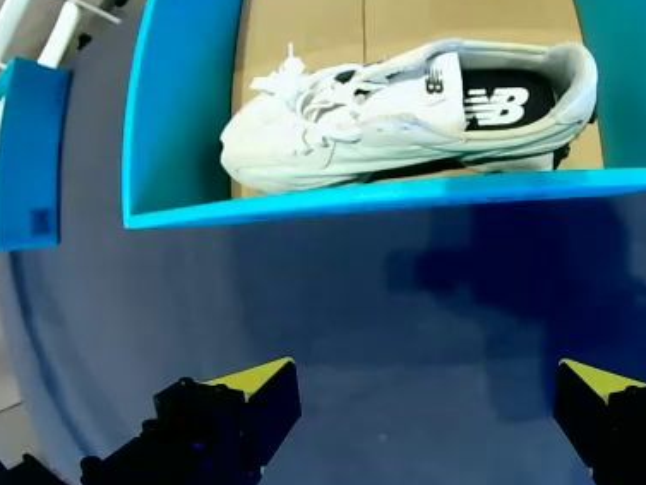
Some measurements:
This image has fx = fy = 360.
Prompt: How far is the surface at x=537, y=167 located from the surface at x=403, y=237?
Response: 13.2 cm

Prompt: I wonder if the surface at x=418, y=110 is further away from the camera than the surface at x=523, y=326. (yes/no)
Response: no

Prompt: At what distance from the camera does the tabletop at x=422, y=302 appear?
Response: 30.4 cm

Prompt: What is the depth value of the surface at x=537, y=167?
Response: 20.4 cm

